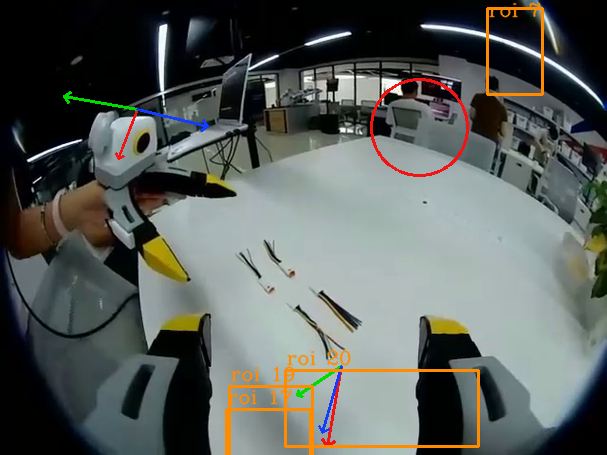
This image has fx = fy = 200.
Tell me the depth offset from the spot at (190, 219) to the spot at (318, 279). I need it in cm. -14.9 cm
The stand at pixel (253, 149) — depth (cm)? 75.8 cm
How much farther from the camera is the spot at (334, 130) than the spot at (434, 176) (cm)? 375.5 cm
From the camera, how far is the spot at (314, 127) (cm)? 465.6 cm
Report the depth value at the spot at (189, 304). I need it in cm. 23.7 cm
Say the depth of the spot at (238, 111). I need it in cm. 51.9 cm
